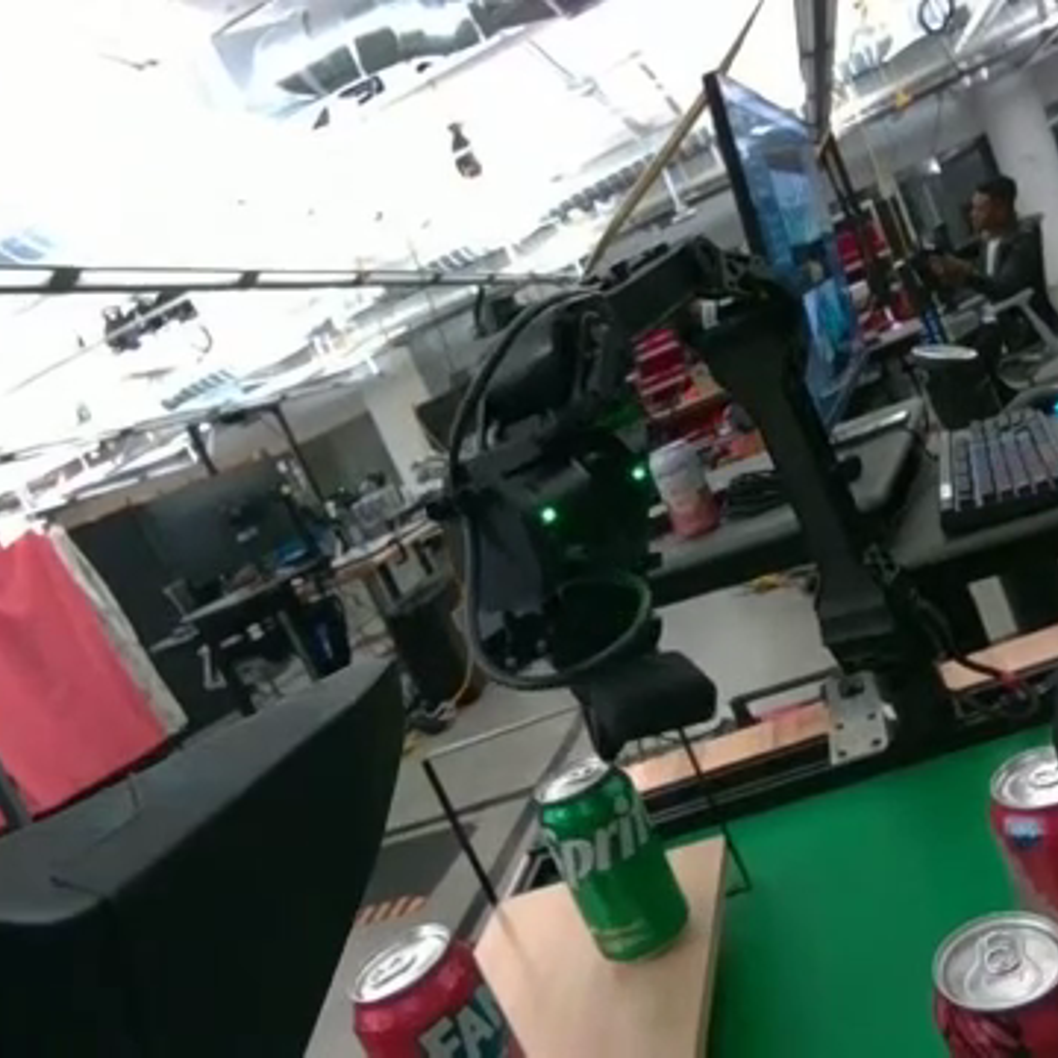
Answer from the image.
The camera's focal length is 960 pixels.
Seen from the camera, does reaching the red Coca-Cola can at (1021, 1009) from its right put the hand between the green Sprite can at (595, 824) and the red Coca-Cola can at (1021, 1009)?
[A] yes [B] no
B
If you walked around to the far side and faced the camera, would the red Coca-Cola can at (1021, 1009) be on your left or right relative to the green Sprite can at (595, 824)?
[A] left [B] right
A
